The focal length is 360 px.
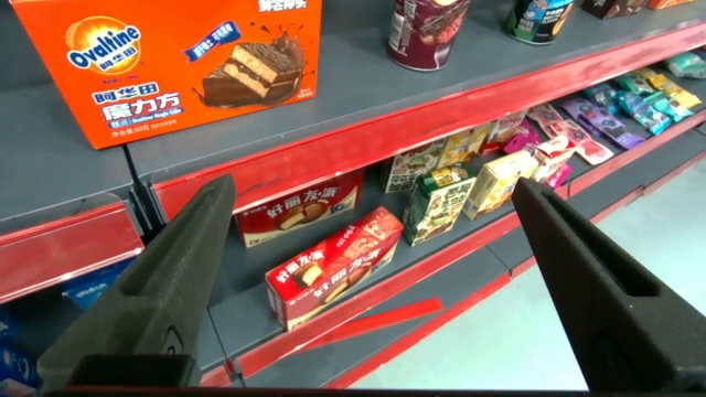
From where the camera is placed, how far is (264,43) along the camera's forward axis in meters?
0.26

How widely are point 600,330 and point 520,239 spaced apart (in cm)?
125.8

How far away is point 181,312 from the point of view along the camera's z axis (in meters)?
0.08

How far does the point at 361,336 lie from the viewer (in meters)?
0.98

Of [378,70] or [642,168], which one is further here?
[642,168]

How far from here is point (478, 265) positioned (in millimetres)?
1129

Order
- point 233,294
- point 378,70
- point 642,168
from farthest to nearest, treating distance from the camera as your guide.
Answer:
point 642,168 > point 233,294 > point 378,70

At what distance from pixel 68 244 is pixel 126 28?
137mm

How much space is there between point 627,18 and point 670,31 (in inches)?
2.50

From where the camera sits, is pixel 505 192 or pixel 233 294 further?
pixel 505 192

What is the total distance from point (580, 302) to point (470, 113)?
0.31 metres

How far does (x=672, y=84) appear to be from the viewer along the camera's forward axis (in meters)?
1.04

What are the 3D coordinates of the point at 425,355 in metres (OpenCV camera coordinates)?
(0.240, 0.514, 1.171)

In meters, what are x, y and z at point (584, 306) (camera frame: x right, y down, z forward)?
(0.055, 0.026, 0.085)

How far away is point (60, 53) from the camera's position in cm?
19.8

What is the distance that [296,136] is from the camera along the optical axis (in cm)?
28.5

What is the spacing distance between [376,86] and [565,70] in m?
0.25

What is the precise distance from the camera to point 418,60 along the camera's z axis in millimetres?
352

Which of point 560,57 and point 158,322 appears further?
point 560,57

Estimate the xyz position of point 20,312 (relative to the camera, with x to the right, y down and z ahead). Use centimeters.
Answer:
(-50.6, 17.5, 54.7)

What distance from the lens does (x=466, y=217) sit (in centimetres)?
77.1

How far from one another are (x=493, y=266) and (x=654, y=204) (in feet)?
3.79

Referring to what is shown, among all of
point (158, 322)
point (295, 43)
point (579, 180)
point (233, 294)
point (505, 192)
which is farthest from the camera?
point (579, 180)
